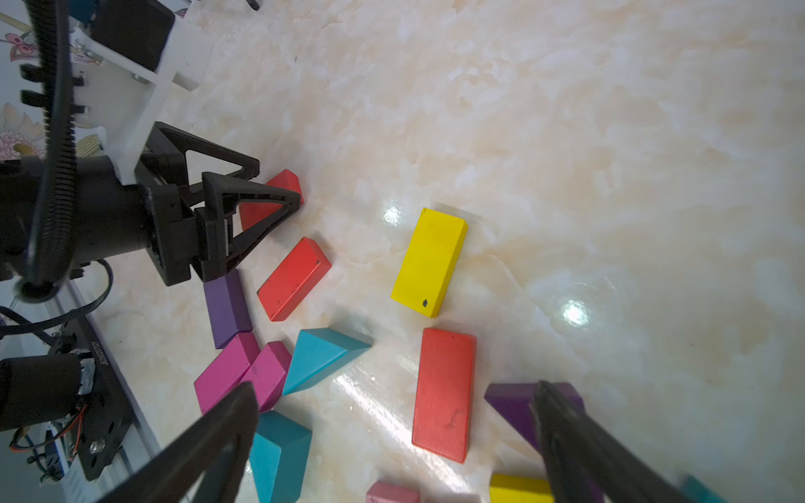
**The purple wedge seen at (510,403) — how far ahead of the fingertips along the approach axis?
A) 0.012 meters
B) 0.023 meters**
B) 0.023 meters

**Q: lateral offset of the purple wedge seen at (510,403) from the end effector's fingertips.
A) left: 0.053 meters
B) right: 0.053 meters**
B) right: 0.053 meters

